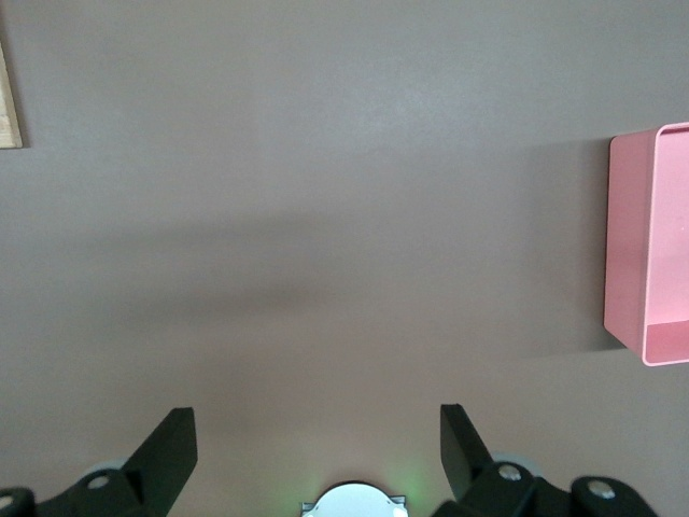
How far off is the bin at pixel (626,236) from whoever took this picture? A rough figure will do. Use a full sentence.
The distance between the camera and the bin at pixel (626,236) comes out to 0.58 m.
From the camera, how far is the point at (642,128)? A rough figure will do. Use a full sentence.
The distance between the lens and the point at (642,128) is 0.59 m.
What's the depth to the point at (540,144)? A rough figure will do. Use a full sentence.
Seen from the camera, the point at (540,144) lies at a depth of 0.59 m.
